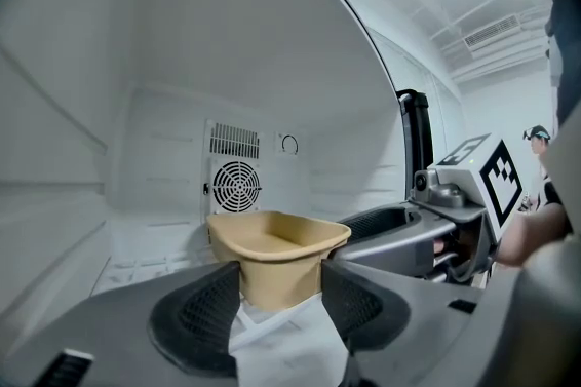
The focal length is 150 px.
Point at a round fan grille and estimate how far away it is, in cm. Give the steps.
Location: (236, 184)
Endpoints: (213, 193), (258, 180)
Size in pixels = √((258 − 213)² + (193 − 180)²) = 47 px
True size ≈ 7.7 cm
Distance = focal length × true size / size in pixels = 150 × 7.7 / 47 = 24.6 cm
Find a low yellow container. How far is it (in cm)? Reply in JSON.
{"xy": [283, 263], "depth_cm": 8.6}
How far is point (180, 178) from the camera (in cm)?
18.9
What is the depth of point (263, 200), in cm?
28.1
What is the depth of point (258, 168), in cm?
27.1
